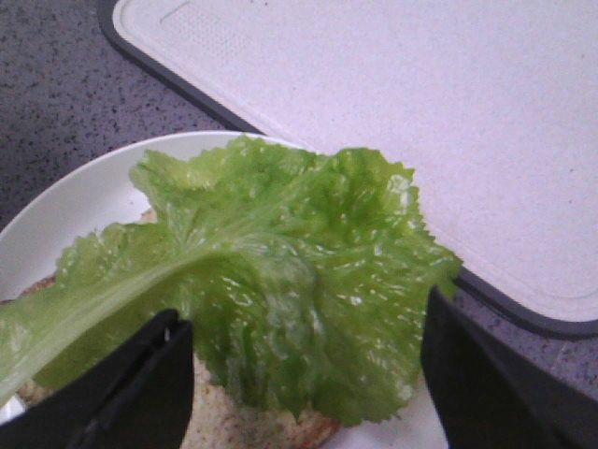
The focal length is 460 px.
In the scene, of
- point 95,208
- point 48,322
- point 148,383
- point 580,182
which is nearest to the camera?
point 148,383

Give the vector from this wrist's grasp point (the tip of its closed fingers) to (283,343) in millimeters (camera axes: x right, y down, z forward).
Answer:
(-7, 10, 34)

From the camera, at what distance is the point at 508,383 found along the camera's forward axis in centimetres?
7.6

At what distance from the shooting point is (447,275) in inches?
6.39

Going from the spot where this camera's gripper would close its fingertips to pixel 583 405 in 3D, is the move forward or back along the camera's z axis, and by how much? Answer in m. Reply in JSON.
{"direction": "back", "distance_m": 0.047}

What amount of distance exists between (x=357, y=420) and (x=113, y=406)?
97 mm

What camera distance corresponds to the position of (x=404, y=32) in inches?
10.94

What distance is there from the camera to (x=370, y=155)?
0.187m

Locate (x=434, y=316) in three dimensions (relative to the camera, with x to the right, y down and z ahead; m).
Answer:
(0.032, 0.024, 0.106)

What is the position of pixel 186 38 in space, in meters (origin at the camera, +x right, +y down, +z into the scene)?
(-0.063, -0.099, 0.264)

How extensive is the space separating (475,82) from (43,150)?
23.2 cm

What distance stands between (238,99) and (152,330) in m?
0.168

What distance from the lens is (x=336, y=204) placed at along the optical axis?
0.176 metres

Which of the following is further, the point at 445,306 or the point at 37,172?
the point at 37,172

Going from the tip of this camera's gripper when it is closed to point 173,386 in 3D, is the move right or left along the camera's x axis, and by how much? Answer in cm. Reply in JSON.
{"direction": "left", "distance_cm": 3.0}

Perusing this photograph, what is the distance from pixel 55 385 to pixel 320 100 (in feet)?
0.581

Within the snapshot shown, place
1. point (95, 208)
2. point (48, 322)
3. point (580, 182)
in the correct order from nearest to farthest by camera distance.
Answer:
point (48, 322)
point (95, 208)
point (580, 182)

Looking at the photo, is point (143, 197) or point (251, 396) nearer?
point (251, 396)

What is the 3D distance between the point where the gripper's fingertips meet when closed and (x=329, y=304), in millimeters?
42

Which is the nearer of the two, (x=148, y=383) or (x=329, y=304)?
(x=148, y=383)

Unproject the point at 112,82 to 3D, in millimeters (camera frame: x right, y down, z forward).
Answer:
(-100, -72, 254)

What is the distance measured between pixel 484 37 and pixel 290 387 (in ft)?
0.781

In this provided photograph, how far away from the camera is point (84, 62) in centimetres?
25.9

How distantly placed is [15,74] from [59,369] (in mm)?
176

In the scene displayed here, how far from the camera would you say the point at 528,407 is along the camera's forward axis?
6.9 cm

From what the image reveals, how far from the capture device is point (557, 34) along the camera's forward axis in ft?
0.934

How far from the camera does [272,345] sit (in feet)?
0.495
